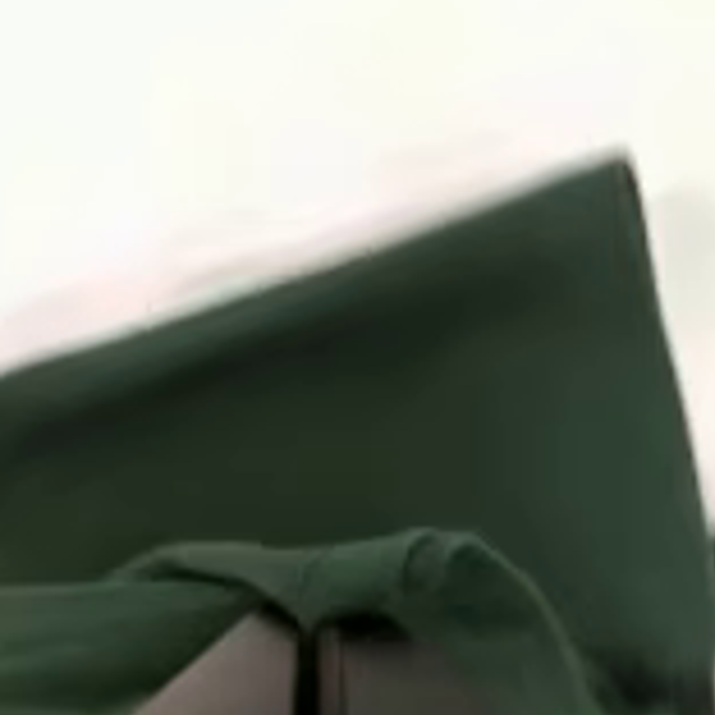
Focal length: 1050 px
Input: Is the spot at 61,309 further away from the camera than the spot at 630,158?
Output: Yes.
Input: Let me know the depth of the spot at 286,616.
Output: Approximately 17.3 cm.
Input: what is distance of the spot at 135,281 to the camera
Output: Approximately 34.9 cm.
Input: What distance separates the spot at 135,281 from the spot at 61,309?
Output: Approximately 3.4 cm.
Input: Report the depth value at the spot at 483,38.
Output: Approximately 29.4 cm.
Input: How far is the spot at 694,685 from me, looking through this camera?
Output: Approximately 25.7 cm.
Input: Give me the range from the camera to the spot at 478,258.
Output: Approximately 28.8 cm.
